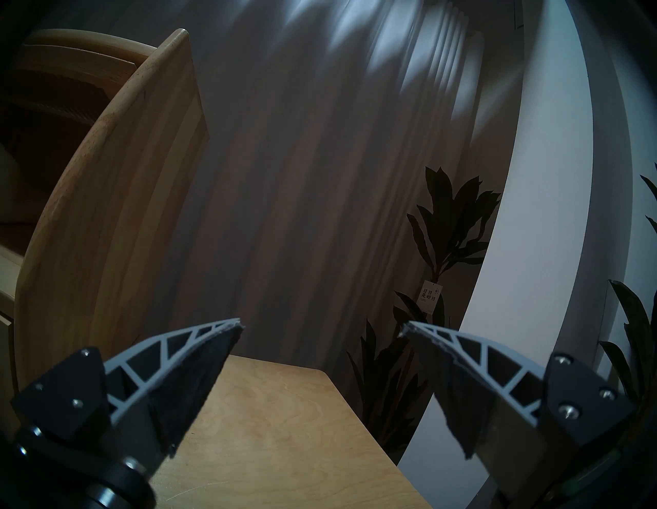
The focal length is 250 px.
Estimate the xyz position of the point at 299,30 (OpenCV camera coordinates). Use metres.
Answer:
(-0.123, -1.053, 1.042)

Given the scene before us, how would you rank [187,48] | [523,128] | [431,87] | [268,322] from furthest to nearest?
1. [431,87]
2. [268,322]
3. [523,128]
4. [187,48]

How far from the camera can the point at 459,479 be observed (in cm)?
40.8

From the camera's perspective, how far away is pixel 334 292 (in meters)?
1.202

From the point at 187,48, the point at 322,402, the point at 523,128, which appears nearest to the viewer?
the point at 187,48

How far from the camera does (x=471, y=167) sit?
59.52 inches

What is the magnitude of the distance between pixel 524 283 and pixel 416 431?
1.398 ft

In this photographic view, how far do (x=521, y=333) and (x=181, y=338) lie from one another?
0.591 m

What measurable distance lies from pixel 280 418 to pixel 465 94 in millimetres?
2028

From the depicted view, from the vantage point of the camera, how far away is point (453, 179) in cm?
148.0

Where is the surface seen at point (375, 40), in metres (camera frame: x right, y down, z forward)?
(0.273, -1.137, 1.184)

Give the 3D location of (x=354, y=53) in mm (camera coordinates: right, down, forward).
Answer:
(148, -989, 1131)

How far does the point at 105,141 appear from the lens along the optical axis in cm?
13.4

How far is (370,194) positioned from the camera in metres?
1.228

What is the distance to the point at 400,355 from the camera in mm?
1077

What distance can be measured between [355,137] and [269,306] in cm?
88.8

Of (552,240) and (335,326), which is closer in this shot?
(552,240)

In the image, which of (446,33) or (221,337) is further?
(446,33)

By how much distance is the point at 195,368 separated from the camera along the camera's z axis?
0.075m

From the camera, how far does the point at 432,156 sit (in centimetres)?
138.7

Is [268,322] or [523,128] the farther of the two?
[268,322]

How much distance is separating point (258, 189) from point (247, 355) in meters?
0.720

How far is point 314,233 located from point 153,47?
0.973 meters
